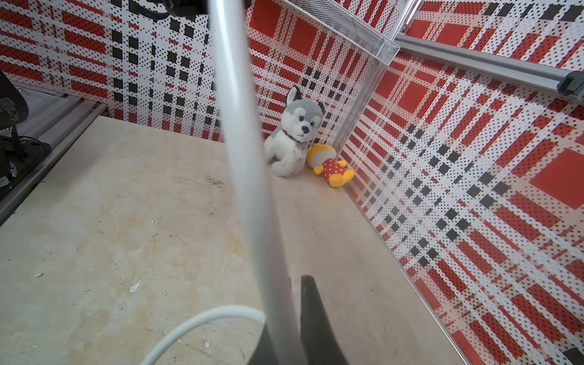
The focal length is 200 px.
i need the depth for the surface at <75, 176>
0.351 m
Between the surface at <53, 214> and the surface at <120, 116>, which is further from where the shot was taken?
The surface at <120, 116>
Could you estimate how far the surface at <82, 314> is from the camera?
0.231 m
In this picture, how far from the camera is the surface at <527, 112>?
0.394 m
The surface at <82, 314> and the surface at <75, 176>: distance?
0.234 m
